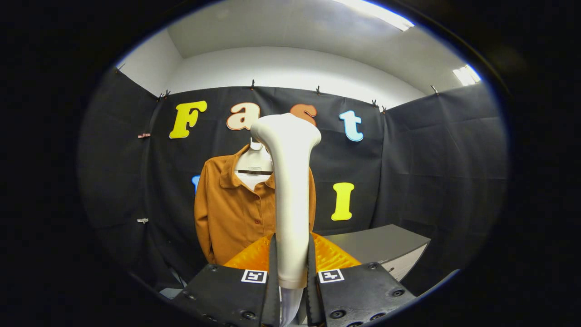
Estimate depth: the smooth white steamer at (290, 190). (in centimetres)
Looks like 11.9 centimeters.
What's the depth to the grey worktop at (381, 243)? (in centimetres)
47.9 centimeters or so.
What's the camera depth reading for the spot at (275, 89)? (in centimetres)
Estimated at 95.5 centimeters.
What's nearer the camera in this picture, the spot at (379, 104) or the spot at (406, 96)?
The spot at (379, 104), it seems.
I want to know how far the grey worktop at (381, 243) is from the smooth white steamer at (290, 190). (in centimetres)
Close to 62.0 centimeters.
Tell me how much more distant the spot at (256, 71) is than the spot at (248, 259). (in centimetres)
About 98.4 centimeters.
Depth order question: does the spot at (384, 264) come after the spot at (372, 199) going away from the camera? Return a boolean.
false
